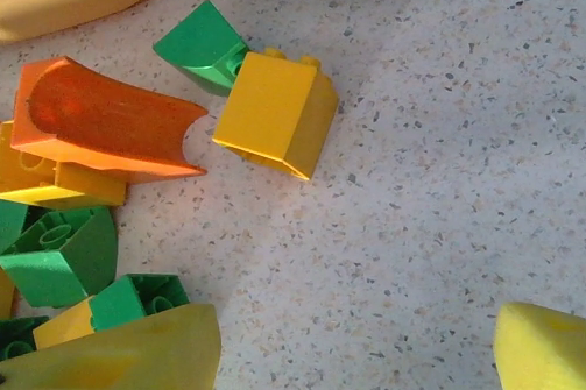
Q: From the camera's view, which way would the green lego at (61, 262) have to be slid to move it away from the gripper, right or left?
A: left
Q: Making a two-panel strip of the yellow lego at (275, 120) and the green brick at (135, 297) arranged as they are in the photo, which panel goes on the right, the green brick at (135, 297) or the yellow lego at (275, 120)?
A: the yellow lego
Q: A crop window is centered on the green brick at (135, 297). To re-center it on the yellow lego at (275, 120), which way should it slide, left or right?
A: right
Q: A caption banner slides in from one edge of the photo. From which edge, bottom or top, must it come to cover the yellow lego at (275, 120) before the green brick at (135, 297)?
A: top
